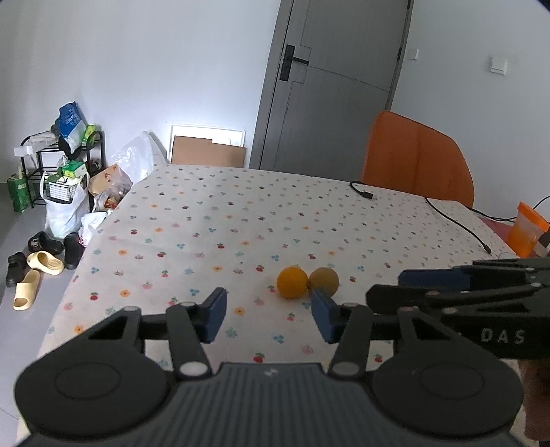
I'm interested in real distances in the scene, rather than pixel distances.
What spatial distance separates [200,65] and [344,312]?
1.596 m

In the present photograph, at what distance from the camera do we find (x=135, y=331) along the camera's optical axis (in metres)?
0.072

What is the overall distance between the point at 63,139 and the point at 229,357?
1.703 meters

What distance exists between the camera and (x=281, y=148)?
1629 mm

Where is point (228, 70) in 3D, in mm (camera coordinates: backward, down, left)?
(-1330, -904, 273)

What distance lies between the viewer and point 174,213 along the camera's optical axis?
0.274 meters

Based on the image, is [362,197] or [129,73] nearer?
[362,197]

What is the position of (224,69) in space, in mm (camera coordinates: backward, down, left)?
(-1322, -909, 293)

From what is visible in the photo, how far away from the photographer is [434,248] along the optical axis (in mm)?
325

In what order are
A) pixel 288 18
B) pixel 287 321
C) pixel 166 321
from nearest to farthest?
pixel 166 321 < pixel 287 321 < pixel 288 18

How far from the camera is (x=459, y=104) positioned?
38.36 inches

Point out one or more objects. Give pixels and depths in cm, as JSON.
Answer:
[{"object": "table", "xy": [210, 222], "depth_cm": 27.3}]

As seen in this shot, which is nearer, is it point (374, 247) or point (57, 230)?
point (374, 247)

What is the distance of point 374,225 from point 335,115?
1424 millimetres

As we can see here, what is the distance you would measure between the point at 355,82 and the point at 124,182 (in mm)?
1565

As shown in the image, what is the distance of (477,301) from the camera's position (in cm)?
9.2

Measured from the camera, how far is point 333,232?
0.306 m

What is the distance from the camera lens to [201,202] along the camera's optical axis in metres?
0.304
